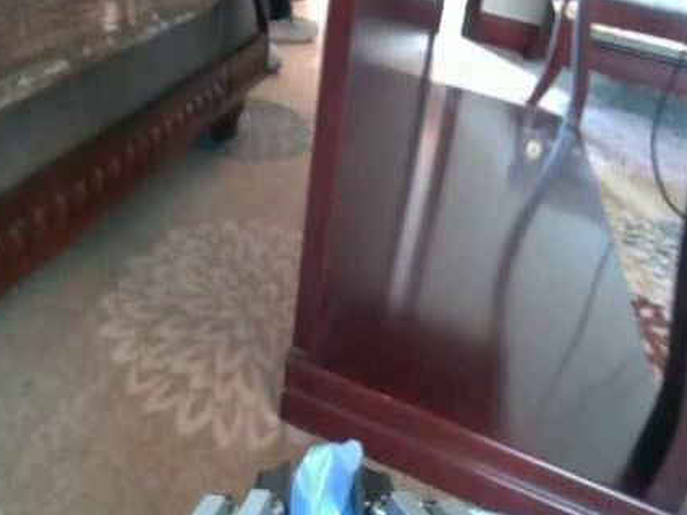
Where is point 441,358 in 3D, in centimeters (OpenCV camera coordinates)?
(12.3, 9.7, 67.5)

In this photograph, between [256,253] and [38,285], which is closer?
[38,285]

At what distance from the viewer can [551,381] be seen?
0.685 m

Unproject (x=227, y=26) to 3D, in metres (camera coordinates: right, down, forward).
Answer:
(-0.238, -0.352, 1.089)

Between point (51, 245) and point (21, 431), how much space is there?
0.611 feet

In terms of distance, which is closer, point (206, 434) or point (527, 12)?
point (206, 434)

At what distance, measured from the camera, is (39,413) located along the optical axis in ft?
1.885

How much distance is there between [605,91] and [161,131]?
190.9cm

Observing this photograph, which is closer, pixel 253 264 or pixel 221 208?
pixel 253 264

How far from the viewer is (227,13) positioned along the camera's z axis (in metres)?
1.072

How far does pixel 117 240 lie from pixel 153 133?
0.480 ft

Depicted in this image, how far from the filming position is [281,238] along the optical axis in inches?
37.77

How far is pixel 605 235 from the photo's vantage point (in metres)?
1.070

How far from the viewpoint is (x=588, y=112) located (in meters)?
1.934

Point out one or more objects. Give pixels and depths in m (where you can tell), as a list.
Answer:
- carpet (98, 389): 0.619 m
- light-blue garbage bag (328, 489)

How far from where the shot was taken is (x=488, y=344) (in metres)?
0.720

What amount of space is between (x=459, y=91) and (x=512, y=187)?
20.82 inches

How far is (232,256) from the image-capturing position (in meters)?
0.889
